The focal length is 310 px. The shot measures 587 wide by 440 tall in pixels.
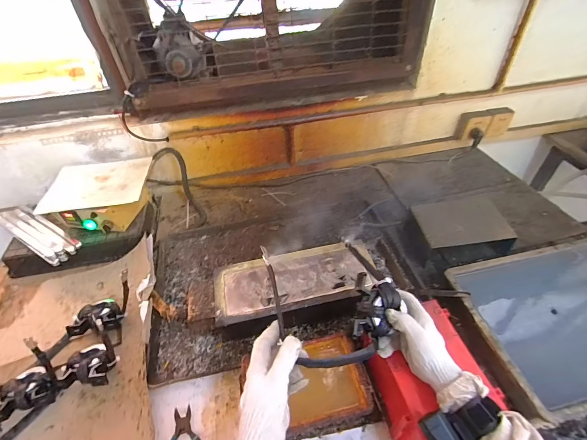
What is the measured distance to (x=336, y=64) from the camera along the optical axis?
36.22 inches

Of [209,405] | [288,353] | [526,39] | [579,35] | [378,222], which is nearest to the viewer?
[288,353]

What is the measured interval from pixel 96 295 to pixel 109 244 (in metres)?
0.14

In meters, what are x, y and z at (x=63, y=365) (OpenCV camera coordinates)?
(-0.459, 0.292, 0.611)

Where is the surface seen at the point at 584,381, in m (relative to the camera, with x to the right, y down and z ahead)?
(0.521, 0.290, 0.549)

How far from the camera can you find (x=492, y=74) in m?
1.01

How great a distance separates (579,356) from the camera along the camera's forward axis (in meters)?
0.56

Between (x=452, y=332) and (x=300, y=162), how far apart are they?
73.2cm

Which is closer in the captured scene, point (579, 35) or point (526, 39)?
point (579, 35)

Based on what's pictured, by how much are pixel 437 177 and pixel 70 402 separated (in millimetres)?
1159

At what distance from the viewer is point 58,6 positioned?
74.0cm

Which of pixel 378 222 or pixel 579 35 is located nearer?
pixel 378 222

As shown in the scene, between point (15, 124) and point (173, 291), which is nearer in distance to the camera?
point (173, 291)

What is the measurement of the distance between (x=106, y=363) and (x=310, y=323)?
41.9 cm

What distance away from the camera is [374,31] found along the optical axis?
0.87m

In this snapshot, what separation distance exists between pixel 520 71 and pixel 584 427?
56.44 inches

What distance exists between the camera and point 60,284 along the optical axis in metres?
0.79

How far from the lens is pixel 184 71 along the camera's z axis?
2.803 feet

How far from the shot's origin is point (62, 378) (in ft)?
1.94

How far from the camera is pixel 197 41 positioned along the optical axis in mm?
884

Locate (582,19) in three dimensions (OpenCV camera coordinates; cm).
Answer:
(90.3, -62.9, 95.9)

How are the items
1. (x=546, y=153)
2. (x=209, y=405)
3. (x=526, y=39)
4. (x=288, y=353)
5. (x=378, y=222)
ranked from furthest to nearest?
(x=546, y=153) > (x=526, y=39) > (x=378, y=222) > (x=209, y=405) > (x=288, y=353)

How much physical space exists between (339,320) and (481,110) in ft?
3.19
